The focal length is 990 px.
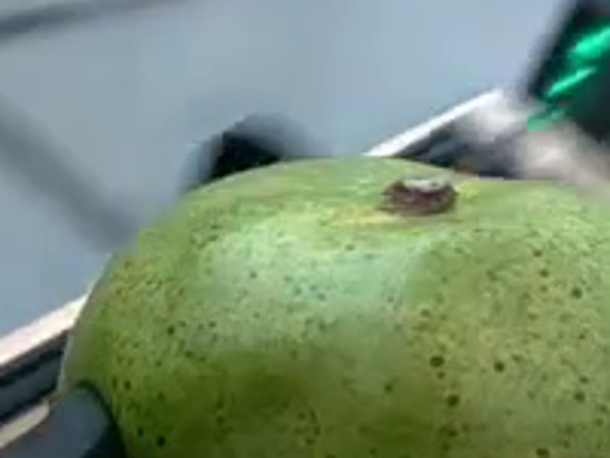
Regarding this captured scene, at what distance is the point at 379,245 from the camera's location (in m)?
0.097

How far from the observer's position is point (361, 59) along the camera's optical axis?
2.645m

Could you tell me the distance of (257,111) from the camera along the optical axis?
7.533 ft

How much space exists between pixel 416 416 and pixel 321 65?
250.1 cm

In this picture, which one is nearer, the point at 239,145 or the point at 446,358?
the point at 446,358

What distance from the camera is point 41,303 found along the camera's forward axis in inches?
64.97

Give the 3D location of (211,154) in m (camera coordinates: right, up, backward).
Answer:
(-0.062, 0.050, -0.674)

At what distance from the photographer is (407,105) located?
253.9cm

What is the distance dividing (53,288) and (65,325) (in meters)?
1.210

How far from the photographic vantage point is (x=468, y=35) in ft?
9.736

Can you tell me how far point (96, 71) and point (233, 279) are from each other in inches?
85.99

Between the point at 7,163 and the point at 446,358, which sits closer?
the point at 446,358

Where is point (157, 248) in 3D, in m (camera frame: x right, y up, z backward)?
(-0.016, -0.002, -0.107)

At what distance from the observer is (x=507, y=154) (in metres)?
0.777

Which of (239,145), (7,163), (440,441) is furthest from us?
(7,163)

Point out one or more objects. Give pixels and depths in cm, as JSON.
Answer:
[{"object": "green pear", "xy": [394, 450], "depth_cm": 8.6}]

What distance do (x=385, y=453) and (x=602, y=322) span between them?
0.025 m

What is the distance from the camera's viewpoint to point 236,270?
99 mm
